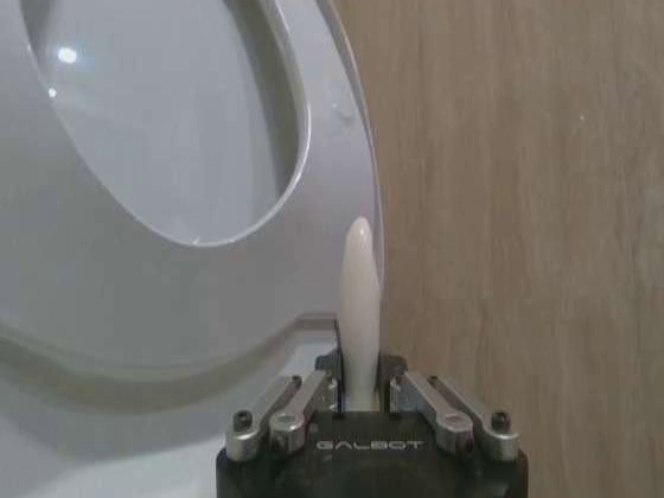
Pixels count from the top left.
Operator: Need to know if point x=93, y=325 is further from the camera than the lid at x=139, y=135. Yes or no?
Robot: no
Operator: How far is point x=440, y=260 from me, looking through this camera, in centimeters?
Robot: 66.3 centimeters
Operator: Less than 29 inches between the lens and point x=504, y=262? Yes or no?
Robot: yes
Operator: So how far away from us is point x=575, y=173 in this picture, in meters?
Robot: 0.526 meters
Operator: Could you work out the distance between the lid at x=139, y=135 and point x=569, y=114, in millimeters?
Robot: 552 millimeters
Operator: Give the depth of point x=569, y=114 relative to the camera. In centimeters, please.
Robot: 53.9 centimeters
